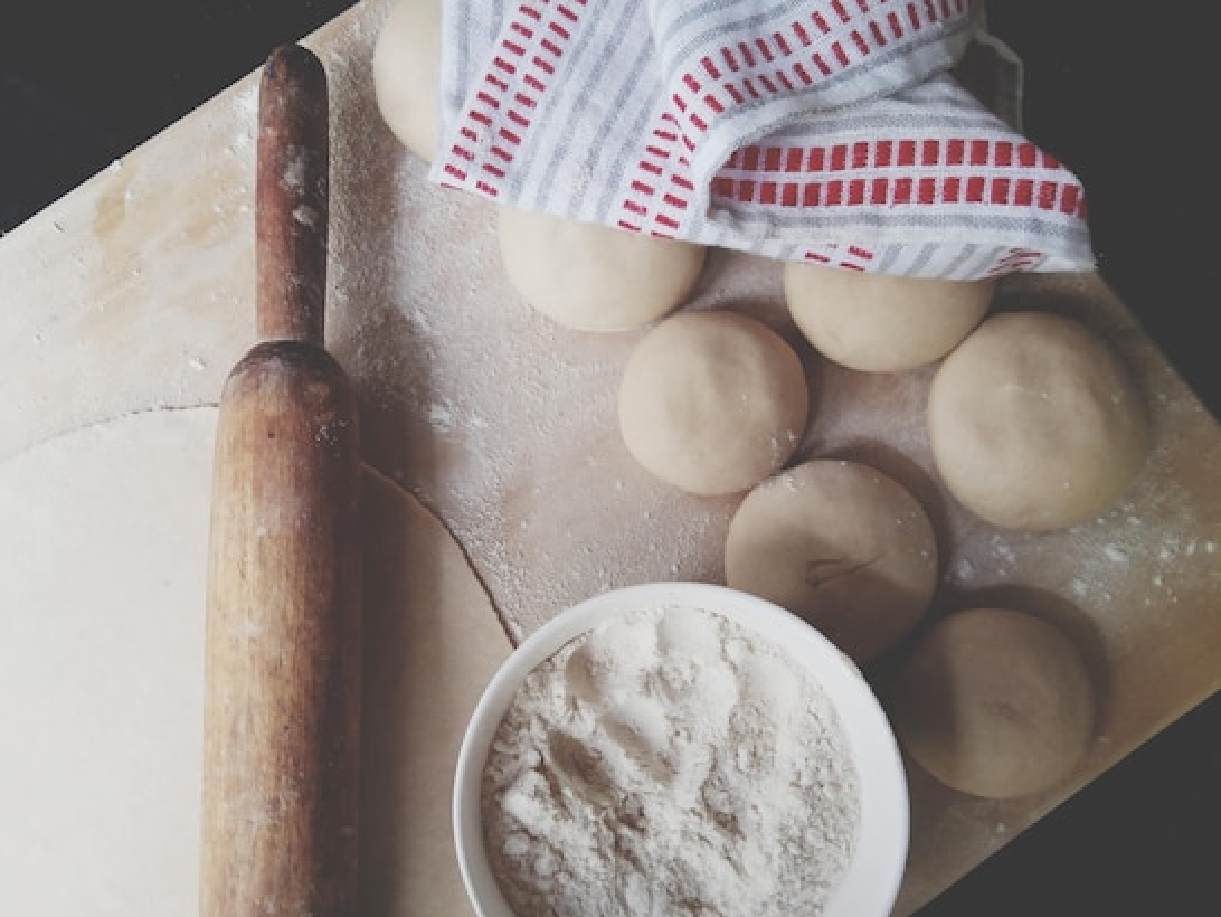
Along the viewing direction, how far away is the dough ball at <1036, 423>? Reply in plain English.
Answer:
About 0.522m.
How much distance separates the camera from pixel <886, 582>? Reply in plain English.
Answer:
The camera is 0.523m from pixel <886, 582>.
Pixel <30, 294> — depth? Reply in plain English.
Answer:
Pixel <30, 294> sits about 0.564m away.
